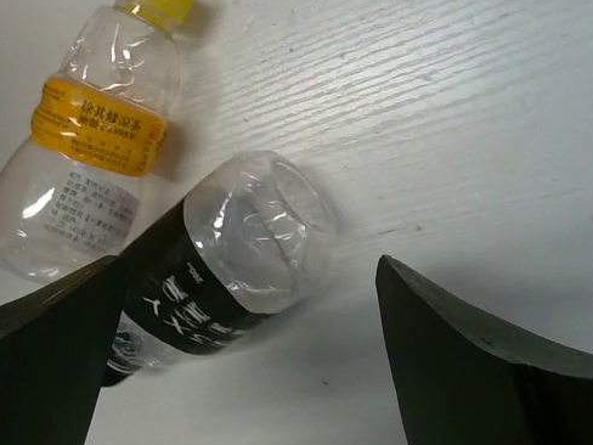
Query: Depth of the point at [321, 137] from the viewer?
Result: 21.7 centimeters
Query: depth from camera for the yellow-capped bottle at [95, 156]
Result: 19.1 centimeters
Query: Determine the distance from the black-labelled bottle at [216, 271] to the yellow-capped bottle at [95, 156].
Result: 7.3 centimeters
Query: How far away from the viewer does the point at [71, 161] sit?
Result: 19.0 centimeters
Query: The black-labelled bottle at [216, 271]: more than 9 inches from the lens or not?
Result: no
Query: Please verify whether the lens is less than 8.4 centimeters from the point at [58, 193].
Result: no
